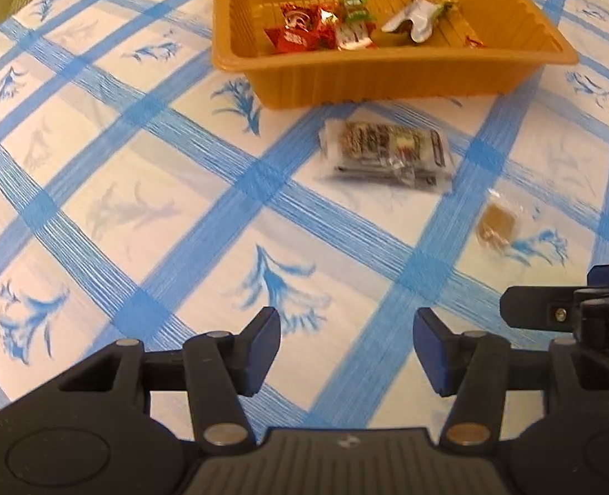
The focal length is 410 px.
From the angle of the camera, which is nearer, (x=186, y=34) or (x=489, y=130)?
(x=489, y=130)

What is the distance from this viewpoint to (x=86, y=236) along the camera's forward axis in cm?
24.4

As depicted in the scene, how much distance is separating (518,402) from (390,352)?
78 millimetres

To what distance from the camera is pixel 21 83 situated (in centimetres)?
31.8

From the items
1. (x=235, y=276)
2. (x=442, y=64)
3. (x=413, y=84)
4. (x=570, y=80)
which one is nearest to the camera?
(x=235, y=276)

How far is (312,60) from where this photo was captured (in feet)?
0.754

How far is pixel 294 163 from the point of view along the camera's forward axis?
0.893 feet

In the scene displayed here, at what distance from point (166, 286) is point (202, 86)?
170mm

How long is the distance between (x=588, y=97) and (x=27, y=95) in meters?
0.543

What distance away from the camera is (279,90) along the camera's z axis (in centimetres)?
27.1

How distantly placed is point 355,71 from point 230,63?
0.282ft

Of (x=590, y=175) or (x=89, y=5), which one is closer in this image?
(x=590, y=175)

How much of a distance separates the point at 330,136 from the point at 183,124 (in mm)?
112

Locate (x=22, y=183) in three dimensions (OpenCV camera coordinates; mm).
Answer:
(-220, -44, 263)

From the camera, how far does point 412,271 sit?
235mm

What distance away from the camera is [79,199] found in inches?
10.13

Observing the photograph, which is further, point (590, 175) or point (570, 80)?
point (570, 80)

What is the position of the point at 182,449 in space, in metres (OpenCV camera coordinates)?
(-0.020, 0.032, 0.059)

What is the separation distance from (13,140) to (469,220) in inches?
14.47

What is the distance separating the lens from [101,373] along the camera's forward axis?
0.278 feet

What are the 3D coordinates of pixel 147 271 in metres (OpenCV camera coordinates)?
(-0.093, 0.015, 0.234)

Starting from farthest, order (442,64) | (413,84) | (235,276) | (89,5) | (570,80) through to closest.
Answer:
(89,5)
(570,80)
(413,84)
(442,64)
(235,276)

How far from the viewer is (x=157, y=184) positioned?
10.36 inches
